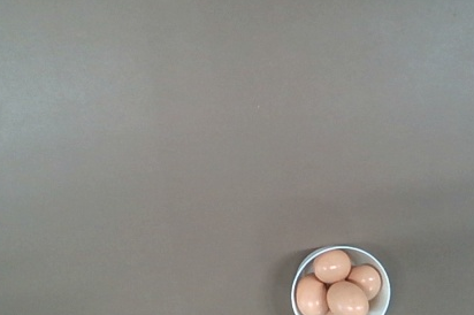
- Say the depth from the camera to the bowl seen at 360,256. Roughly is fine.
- 0.55 metres
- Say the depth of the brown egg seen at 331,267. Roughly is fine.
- 0.52 metres
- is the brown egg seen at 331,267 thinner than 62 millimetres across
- yes
